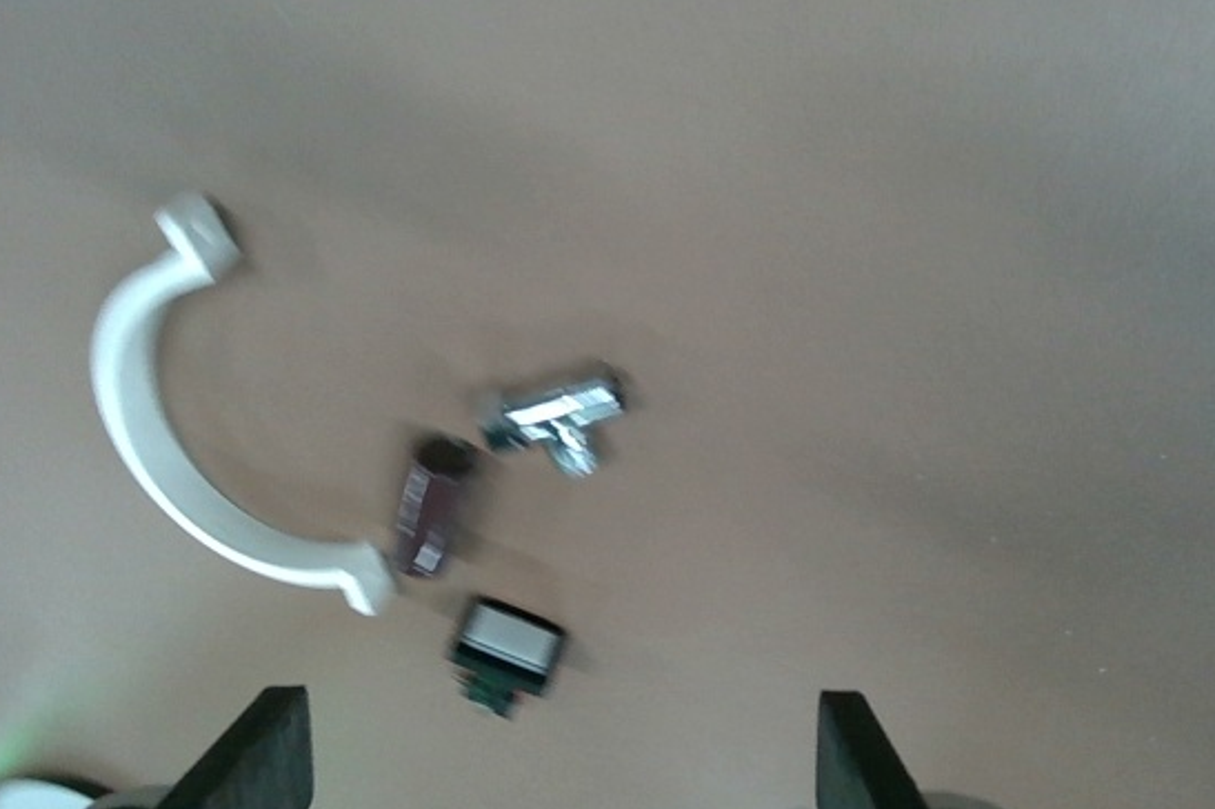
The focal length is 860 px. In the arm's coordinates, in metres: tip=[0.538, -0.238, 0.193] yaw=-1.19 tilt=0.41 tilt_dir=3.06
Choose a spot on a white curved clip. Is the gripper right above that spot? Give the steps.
White curved clip: pixel (161, 430)
Spot straight below the gripper: (684, 349)
Gap right in the picture ≈ -0.247 m
Gap up in the picture ≈ -0.053 m
Picture right, in the arm's axes = (cos(yaw), sin(yaw)) = (cos(-1.19), sin(-1.19)) = (0.372, -0.928)
Picture up, in the arm's axes = (-sin(yaw), cos(yaw)) = (0.928, 0.372)
Move = gap right × picture right + gap up × picture up = -0.247 × (0.372, -0.928) + (-0.053) × (0.928, 0.372) = (-0.141, 0.209) m
Goal = tip + move = (0.538, -0.238) + (-0.141, 0.209) = (0.397, -0.029) m
Length of the move = √((-0.141)² + 0.209²) = 0.252 m
Lined up (within 0.02 m)? 0.252 ≥ 0.02, so no
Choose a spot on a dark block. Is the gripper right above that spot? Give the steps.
Dark block: pixel (429, 507)
Spot straight below the gripper: (684, 349)
Gap right in the picture ≈ -0.107 m
Gap up in the picture ≈ -0.071 m
Picture right, in the arm's axes = (cos(yaw), sin(yaw)) = (cos(-1.19), sin(-1.19)) = (0.372, -0.928)
Picture up, in the arm's axes = (-sin(yaw), cos(yaw)) = (0.928, 0.372)
Move = gap right × picture right + gap up × picture up = -0.107 × (0.372, -0.928) + (-0.071) × (0.928, 0.372) = (-0.106, 0.073) m
Goal = tip + move = (0.538, -0.238) + (-0.106, 0.073) = (0.432, -0.165) m
Length of the move = √((-0.106)² + 0.073²) = 0.129 m
Lined up (within 0.02 m)? 0.129 ≥ 0.02, so no
